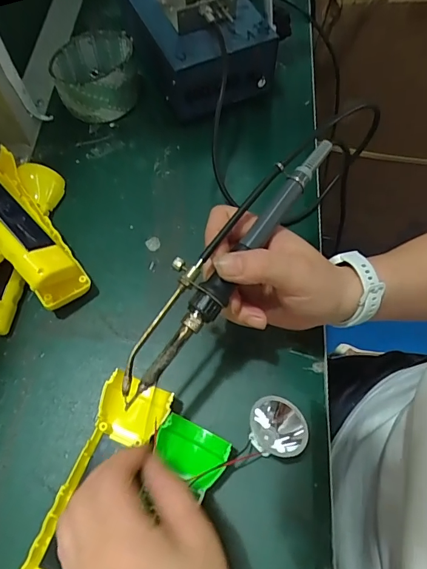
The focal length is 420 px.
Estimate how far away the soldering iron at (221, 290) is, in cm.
27.1
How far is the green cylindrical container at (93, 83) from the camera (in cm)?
45.7
